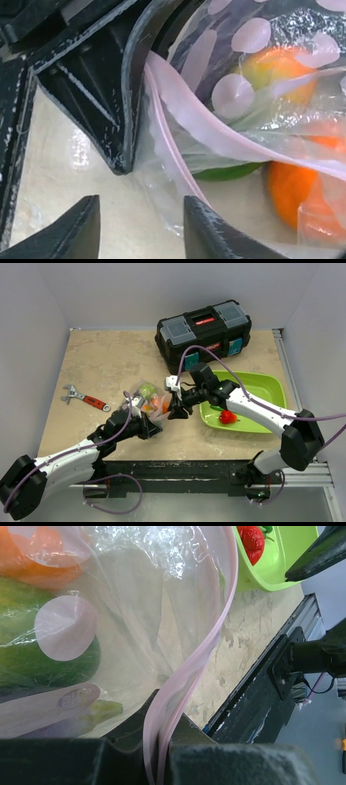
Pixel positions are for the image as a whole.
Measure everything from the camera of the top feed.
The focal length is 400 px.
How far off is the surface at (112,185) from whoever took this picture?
31.7 cm.
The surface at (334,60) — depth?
21.7 cm.
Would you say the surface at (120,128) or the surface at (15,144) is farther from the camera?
The surface at (15,144).
